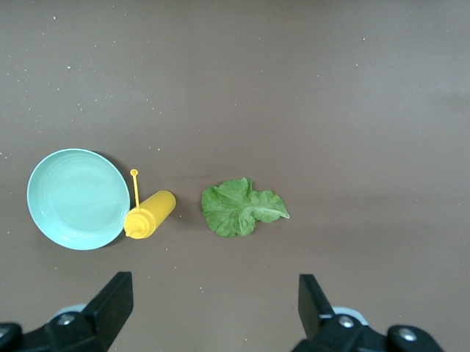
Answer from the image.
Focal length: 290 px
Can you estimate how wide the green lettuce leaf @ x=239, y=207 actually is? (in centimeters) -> 14.3
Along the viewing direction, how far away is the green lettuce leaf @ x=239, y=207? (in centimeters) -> 55.0
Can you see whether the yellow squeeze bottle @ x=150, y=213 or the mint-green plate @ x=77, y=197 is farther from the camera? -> mint-green plate
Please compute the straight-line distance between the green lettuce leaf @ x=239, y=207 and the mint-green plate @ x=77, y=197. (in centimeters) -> 31.9
